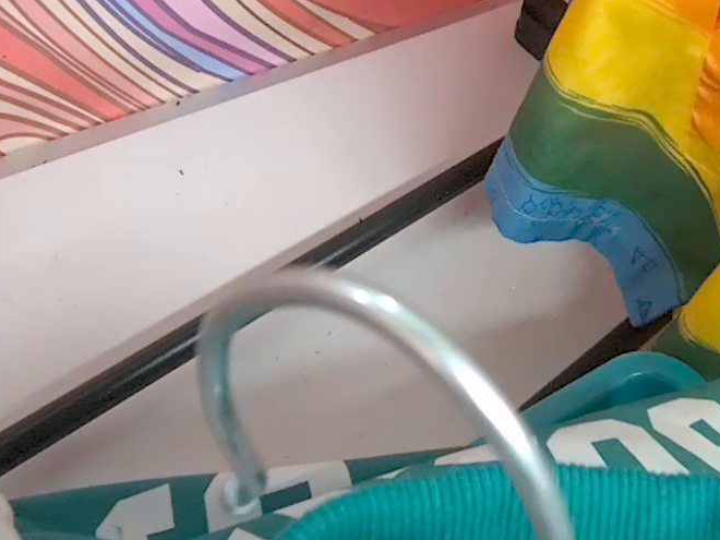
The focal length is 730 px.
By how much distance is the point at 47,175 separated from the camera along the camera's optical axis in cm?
55.4

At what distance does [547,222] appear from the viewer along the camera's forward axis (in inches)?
15.76

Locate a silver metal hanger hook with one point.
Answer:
(339, 291)

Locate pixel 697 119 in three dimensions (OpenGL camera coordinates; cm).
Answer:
(16.0, 6.6, -32.2)

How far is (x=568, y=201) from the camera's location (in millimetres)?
387

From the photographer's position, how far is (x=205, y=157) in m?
0.562

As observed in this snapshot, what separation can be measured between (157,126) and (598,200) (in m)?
0.360

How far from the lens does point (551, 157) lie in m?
0.363

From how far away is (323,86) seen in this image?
60.2 centimetres

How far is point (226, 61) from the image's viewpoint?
619 millimetres

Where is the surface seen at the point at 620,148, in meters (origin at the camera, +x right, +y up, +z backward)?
(0.133, 0.057, -0.352)

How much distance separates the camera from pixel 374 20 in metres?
0.656
